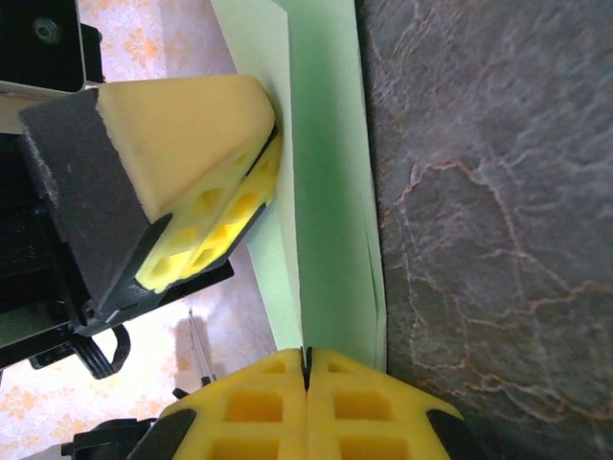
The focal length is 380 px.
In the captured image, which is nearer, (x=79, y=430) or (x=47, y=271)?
(x=47, y=271)

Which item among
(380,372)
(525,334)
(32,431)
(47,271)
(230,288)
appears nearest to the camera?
(525,334)

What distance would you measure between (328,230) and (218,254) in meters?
0.05

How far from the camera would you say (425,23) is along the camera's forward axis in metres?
0.06

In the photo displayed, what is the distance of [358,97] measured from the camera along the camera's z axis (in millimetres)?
82

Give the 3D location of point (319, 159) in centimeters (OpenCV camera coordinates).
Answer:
(0.2, -1.7, 9.2)

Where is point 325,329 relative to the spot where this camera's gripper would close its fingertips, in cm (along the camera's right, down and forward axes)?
(0.3, -0.9, 0.3)

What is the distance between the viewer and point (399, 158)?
7.3 cm

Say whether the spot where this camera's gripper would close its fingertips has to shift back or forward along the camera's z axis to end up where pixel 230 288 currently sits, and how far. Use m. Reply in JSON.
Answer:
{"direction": "forward", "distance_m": 0.172}

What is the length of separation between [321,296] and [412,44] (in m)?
0.06

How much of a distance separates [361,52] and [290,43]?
0.067ft

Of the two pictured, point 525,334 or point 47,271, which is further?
point 47,271

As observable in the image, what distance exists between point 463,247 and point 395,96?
3.2cm

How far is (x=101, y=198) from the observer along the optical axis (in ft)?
0.30

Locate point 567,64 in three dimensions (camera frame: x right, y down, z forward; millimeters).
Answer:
(30, -19, 43)

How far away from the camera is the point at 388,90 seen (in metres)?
0.07

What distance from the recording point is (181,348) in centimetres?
69.7

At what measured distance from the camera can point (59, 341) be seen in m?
0.12

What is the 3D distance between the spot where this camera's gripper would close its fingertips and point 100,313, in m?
0.06

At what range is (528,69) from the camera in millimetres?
47

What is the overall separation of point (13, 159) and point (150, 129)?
0.197ft

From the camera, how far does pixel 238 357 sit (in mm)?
269

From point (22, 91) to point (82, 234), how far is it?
0.07 metres

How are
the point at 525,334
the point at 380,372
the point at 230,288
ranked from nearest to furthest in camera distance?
the point at 525,334, the point at 380,372, the point at 230,288

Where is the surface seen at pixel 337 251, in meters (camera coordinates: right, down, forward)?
(0.007, 0.006, 0.092)

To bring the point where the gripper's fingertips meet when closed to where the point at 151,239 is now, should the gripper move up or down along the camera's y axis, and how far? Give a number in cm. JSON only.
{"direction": "up", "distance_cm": 3.2}

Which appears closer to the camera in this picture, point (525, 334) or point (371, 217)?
point (525, 334)
